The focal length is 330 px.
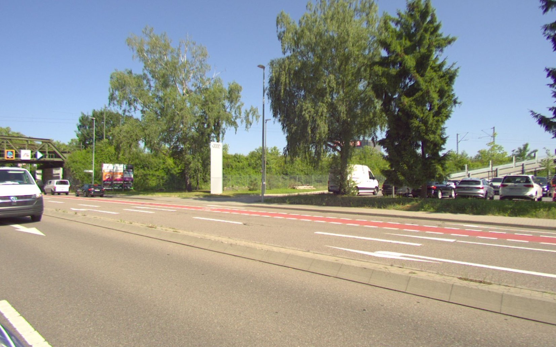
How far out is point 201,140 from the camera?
1514 inches

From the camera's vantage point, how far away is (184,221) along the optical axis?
12122 mm

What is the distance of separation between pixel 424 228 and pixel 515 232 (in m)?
2.81

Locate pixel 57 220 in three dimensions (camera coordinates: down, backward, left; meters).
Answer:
(1.66, -12.03, 7.98)

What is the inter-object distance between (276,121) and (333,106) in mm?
5102

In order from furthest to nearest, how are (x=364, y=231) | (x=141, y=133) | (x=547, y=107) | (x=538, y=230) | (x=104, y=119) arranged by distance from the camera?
(x=104, y=119)
(x=141, y=133)
(x=547, y=107)
(x=538, y=230)
(x=364, y=231)

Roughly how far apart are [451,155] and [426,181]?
6.06 ft

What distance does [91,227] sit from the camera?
10.2 meters

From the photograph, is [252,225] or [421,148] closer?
[252,225]

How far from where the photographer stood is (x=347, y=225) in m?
12.0

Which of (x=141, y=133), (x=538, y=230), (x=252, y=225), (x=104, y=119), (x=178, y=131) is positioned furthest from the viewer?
(x=104, y=119)

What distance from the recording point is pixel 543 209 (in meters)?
15.3

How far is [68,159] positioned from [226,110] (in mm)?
31310

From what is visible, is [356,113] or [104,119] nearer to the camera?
[356,113]

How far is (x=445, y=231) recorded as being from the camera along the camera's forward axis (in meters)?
10.9

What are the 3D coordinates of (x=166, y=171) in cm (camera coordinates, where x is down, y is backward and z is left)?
(-37, -5353, 1790)

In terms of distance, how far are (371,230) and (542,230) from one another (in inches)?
265

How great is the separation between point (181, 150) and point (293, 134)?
2265cm

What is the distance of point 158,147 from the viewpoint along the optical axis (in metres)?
36.3

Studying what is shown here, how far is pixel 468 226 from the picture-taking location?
504 inches

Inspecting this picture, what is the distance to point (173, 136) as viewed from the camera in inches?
1405

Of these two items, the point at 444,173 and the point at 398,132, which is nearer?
the point at 444,173

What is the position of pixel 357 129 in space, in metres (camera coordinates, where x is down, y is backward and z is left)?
(-3.09, -24.23, -5.76)
